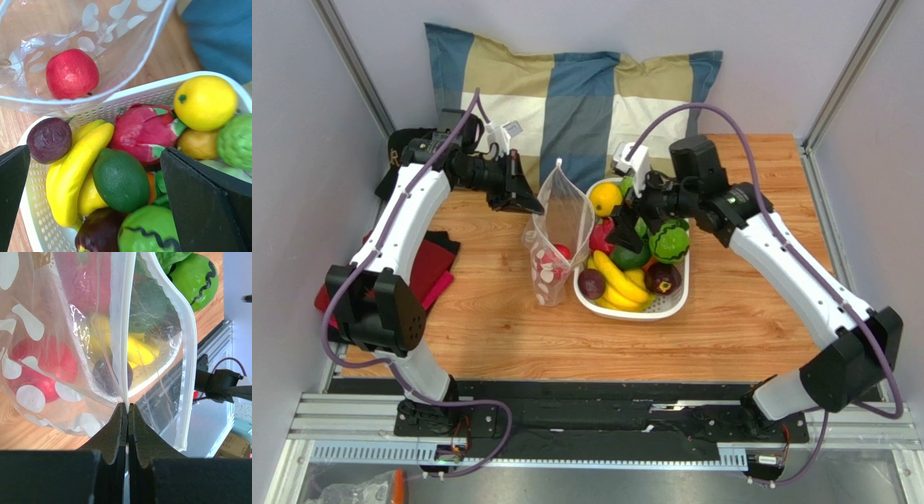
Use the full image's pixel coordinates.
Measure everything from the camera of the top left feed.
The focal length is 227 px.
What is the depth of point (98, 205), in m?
0.316
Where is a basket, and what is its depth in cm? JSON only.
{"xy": [121, 100], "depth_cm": 33.4}
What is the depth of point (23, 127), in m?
0.410
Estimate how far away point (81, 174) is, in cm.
29.2
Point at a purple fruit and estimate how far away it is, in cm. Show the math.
Position in the image: (50, 139)
Edges: (42, 120), (57, 160)
Span in pixels = √((57 - 42)² + (160 - 120)²) = 43 px
True span ≈ 5.6 cm
Depth = focal length · true span / span in pixels = 227 · 5.6 / 43 = 29.6 cm
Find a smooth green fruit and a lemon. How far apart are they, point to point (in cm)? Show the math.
Smooth green fruit: pixel (121, 178), depth ≈ 27.1 cm
Lemon: pixel (204, 102), depth ≈ 29.0 cm
Offset in the image plane ≈ 14.5 cm
Depth offset = 29.0 - 27.1 = 1.9 cm
Total distance = √(offset in the image plane² + depth offset²) = √(14.5² + 1.9²) = 14.6 cm
